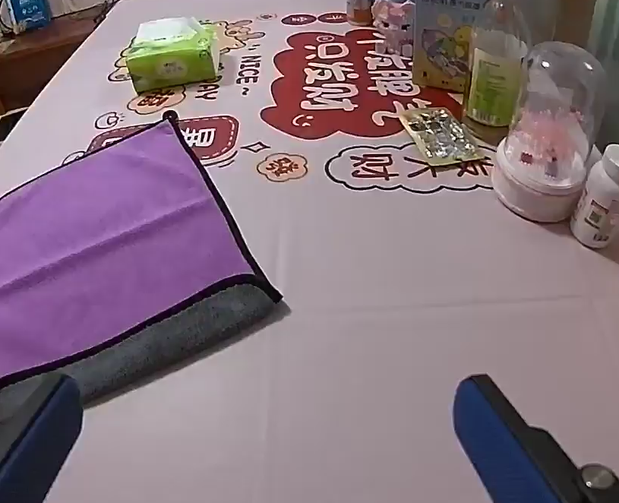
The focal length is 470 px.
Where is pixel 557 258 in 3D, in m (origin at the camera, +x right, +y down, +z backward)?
(0.248, 0.008, -0.418)

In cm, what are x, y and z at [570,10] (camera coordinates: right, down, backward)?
(45.9, -40.7, -62.9)

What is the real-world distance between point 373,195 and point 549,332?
22.7 centimetres

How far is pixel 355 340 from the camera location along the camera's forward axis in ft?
1.235

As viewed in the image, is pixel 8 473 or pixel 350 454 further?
pixel 350 454

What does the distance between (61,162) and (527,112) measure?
58.0cm

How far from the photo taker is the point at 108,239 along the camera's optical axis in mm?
455

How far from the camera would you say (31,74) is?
2.053 m

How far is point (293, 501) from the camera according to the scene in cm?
29.3

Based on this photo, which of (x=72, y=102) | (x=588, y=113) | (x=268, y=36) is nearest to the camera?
(x=588, y=113)

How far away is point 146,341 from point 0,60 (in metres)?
2.464

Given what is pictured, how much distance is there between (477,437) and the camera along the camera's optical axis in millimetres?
103

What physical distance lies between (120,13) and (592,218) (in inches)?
42.07

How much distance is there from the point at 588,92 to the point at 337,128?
0.308m

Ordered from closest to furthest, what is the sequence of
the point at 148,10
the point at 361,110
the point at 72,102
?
1. the point at 361,110
2. the point at 72,102
3. the point at 148,10

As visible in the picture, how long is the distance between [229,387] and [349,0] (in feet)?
2.289

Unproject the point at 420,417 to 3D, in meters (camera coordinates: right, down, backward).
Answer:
(0.085, 0.125, -0.330)

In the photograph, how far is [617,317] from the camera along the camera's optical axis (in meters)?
0.370

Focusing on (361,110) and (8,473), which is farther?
(361,110)

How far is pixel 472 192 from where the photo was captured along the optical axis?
482mm

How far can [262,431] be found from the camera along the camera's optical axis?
329 millimetres

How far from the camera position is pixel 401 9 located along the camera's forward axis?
0.643m

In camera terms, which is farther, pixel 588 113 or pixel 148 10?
pixel 148 10
